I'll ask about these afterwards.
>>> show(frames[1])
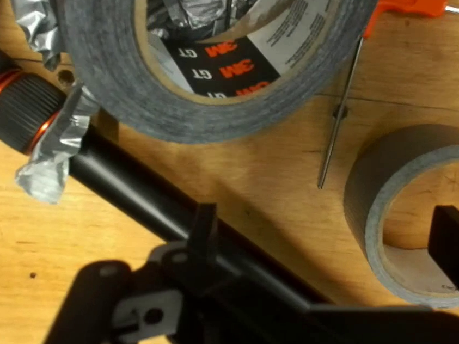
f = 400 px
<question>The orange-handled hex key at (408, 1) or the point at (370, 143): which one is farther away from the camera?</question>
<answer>point at (370, 143)</answer>
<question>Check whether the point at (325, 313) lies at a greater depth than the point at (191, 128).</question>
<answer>No</answer>
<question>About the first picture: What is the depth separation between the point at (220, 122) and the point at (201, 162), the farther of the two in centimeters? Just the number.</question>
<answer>6.5</answer>
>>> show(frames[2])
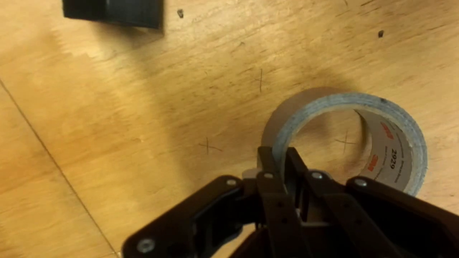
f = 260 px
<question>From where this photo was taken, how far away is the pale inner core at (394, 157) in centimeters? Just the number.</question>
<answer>18.5</answer>
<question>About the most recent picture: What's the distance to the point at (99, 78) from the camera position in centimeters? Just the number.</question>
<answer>19.5</answer>
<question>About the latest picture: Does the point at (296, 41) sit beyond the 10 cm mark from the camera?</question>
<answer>Yes</answer>
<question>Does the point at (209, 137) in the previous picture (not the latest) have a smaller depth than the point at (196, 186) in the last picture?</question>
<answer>Yes</answer>
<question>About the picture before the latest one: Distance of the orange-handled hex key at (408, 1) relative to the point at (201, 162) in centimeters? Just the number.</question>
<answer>14.3</answer>
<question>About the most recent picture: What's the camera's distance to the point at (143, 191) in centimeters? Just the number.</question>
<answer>22.3</answer>
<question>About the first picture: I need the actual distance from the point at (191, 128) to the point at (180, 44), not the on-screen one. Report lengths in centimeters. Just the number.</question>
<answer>4.8</answer>
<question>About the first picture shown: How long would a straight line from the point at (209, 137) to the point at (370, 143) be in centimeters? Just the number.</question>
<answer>10.8</answer>
